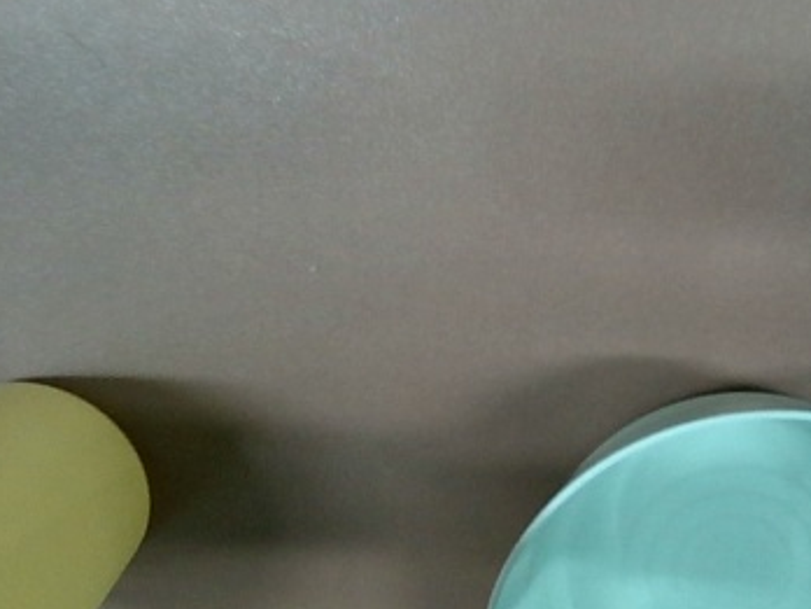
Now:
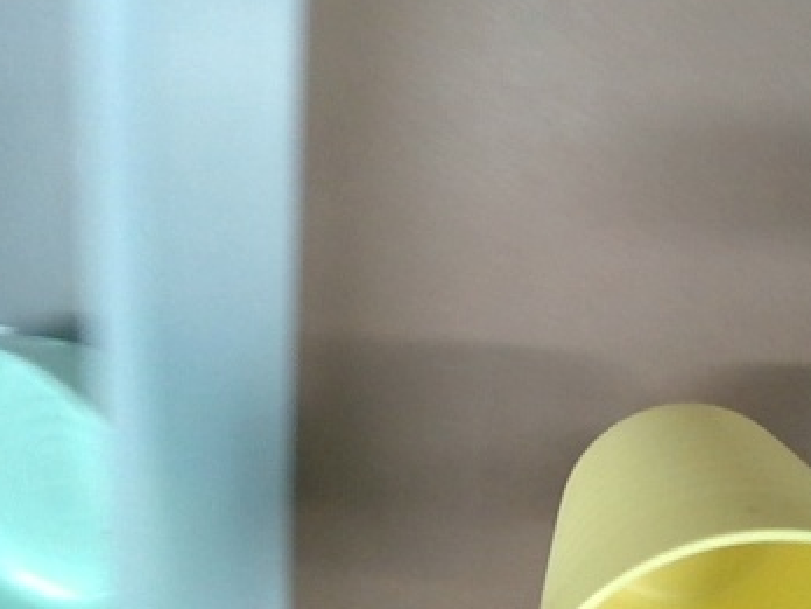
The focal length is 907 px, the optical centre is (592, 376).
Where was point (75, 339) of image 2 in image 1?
out of view
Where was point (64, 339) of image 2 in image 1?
out of view
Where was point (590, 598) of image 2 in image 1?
moved
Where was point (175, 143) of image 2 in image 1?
out of view
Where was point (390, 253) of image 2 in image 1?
out of view
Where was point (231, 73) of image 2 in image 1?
out of view
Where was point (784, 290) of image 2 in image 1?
out of view
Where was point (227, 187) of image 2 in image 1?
out of view
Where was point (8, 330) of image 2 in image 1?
out of view
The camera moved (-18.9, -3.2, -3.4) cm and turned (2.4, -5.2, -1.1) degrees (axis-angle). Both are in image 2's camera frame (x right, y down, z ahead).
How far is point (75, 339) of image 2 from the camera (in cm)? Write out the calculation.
Same point in image 1: out of view, so can't triangulate
Depth ~ 27.9 cm
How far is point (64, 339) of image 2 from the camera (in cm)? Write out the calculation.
Same point in image 1: out of view, so can't triangulate
Depth ~ 27.9 cm
